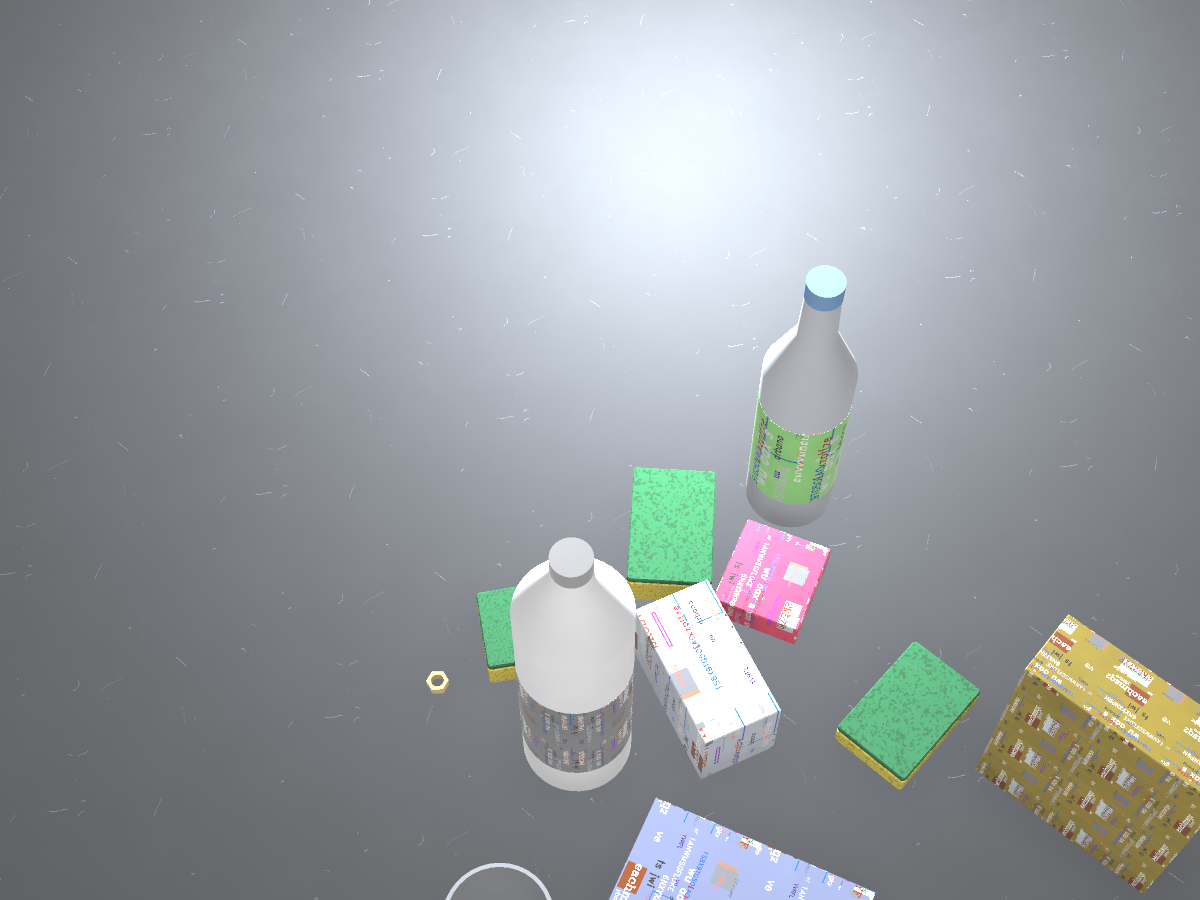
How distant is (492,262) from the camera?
165.1 cm

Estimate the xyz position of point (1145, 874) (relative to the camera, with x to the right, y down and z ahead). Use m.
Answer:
(0.414, 0.322, 1.297)

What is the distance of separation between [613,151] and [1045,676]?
0.76 m

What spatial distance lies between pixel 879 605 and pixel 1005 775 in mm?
184

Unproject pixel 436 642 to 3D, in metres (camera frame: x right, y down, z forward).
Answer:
(-0.137, 0.162, 1.437)

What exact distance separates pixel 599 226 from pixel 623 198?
0.04m

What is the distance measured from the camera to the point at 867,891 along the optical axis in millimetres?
1303

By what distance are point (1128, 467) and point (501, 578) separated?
56.8 cm

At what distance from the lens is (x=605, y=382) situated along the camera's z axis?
1.58 metres

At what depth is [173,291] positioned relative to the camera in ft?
5.36

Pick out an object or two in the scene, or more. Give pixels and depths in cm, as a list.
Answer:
- box [1101, 753]: 122.0 cm

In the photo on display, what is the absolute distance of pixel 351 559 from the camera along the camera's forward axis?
1.48 meters

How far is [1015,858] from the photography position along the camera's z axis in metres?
1.34

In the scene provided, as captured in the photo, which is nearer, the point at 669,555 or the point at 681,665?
the point at 681,665

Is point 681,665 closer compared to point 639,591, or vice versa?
point 681,665

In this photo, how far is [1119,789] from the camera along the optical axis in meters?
1.24

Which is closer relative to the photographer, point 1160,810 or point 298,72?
point 1160,810

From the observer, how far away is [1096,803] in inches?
50.19
